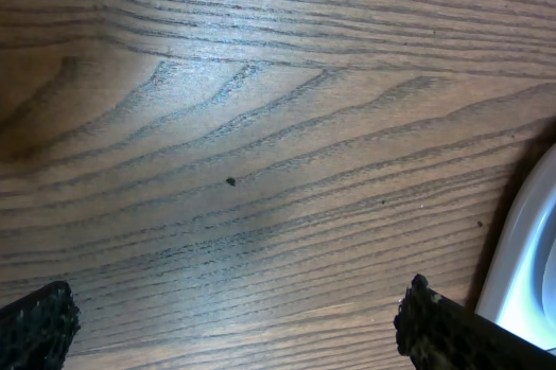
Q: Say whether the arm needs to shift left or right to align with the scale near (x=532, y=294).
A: right
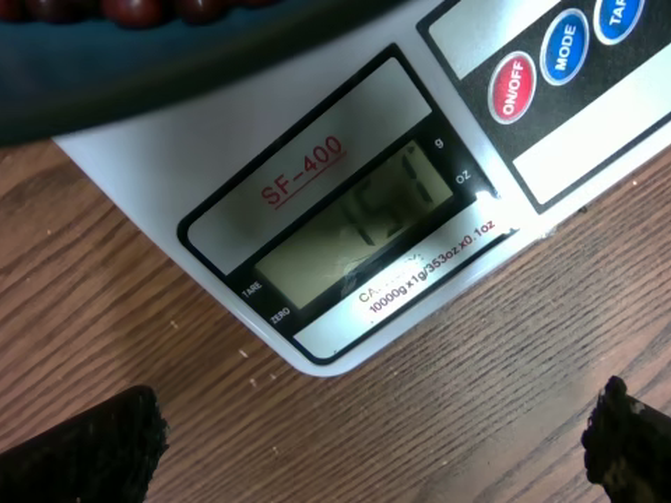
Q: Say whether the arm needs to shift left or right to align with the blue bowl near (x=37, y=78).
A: left
